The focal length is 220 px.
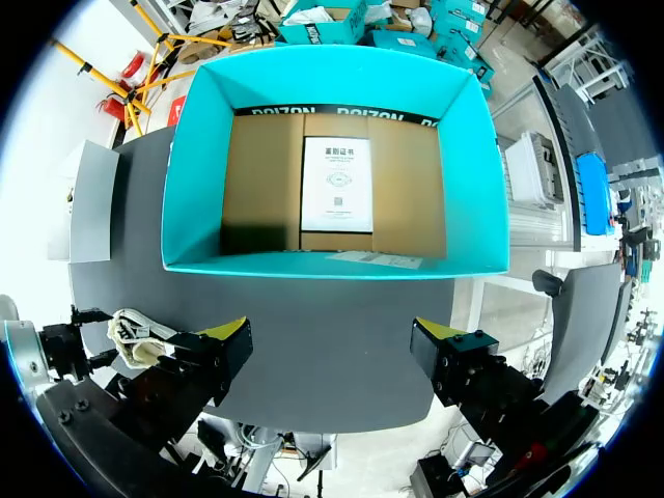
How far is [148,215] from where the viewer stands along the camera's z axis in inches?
13.47

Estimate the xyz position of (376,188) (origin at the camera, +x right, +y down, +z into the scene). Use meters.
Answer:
(0.070, -0.096, 0.348)

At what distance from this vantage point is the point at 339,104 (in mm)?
313

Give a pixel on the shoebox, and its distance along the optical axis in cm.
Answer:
(196,155), 24.1 cm

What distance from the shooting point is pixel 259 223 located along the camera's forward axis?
0.344 meters

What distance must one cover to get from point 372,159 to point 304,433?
57.9cm

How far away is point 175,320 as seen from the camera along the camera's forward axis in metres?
0.346

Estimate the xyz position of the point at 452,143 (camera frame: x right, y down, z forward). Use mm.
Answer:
(202, -174, 302)

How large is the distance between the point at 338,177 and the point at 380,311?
23.3cm

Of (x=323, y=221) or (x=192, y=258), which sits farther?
(x=323, y=221)

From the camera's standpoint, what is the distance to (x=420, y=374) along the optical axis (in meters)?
0.356

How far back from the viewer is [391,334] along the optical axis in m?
0.353

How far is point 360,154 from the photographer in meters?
0.346

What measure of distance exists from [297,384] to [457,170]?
1.551 ft

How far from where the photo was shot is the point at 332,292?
0.350m

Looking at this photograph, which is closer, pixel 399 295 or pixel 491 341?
pixel 491 341

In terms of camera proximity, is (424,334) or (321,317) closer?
(424,334)

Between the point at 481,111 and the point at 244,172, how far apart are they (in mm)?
391
